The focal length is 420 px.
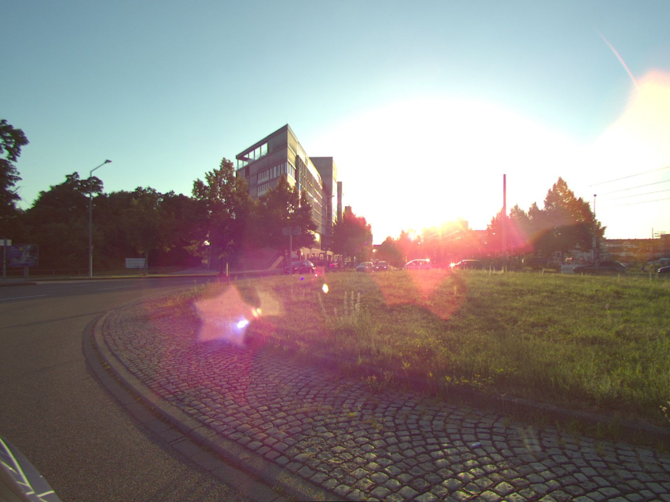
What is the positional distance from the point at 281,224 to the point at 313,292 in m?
40.1

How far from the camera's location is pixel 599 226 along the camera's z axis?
65.7 meters

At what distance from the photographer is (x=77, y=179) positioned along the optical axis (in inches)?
2770

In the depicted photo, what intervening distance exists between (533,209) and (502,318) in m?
79.1

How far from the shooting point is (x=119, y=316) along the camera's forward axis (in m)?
10.4

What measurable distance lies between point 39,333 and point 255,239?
40089 millimetres

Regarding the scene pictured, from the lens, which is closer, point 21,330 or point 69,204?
point 21,330

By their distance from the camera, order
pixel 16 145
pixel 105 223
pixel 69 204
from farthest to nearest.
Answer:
pixel 105 223
pixel 69 204
pixel 16 145

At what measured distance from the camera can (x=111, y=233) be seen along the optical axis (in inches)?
2574

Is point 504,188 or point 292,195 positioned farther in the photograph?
point 292,195

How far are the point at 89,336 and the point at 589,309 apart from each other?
33.1 ft

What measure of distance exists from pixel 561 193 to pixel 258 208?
49.0 meters

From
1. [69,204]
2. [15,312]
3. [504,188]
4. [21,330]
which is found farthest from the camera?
[69,204]

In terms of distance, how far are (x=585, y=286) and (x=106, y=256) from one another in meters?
68.4

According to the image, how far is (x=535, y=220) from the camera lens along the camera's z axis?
68.3 m

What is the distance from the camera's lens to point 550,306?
31.2 ft

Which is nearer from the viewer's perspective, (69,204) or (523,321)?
(523,321)

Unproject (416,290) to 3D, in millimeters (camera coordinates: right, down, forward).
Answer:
(2629, 1240, 13321)

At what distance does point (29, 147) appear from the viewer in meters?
43.4

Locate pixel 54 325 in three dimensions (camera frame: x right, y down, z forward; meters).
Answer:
(-6.33, 1.63, 9.55)

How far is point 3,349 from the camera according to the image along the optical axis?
22.8ft

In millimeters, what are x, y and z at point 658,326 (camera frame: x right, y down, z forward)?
(5196, 1180, 6615)

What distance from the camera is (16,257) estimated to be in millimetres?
47259
